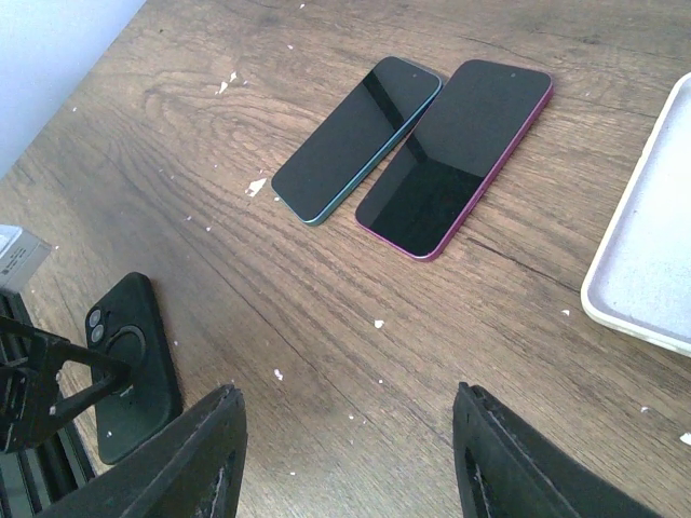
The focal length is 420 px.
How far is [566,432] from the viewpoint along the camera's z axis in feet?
0.650

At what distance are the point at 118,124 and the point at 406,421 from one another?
52.1 cm

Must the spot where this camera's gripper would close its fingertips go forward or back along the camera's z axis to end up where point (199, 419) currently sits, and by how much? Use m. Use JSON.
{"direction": "back", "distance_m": 0.021}

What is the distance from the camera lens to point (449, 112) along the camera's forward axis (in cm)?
29.2

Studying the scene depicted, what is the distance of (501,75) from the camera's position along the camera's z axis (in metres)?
0.284

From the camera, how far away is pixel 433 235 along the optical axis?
0.862 ft

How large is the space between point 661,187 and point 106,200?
510 mm

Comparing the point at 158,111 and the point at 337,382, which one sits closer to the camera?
the point at 337,382

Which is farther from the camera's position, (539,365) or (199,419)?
(539,365)

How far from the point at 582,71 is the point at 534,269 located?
140 mm

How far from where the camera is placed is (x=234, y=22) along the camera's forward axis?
0.506 metres

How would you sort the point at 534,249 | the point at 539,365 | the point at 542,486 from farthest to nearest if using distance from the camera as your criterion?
the point at 534,249 → the point at 539,365 → the point at 542,486

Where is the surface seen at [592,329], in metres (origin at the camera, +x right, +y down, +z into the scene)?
(0.125, 0.036, 0.210)

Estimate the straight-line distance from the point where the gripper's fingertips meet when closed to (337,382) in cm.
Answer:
17.2

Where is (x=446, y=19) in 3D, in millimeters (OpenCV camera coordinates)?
(85, -197, 344)

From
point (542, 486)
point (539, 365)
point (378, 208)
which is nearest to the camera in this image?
point (542, 486)

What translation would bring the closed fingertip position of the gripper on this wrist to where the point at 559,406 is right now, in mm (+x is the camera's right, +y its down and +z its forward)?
(104, 37, 108)

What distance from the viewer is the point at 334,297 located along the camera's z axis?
0.287 meters

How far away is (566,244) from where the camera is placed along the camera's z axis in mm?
232

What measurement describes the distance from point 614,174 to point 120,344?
37.9cm

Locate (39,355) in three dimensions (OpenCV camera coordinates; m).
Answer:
(-0.187, 0.059, 0.256)

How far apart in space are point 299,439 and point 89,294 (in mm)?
291

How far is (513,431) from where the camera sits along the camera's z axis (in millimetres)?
69

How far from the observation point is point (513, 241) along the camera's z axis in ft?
0.807

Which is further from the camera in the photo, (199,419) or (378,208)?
(378,208)

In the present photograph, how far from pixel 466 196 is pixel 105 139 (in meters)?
0.489

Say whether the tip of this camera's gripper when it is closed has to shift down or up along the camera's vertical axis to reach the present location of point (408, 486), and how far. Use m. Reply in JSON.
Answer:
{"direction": "down", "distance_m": 0.085}
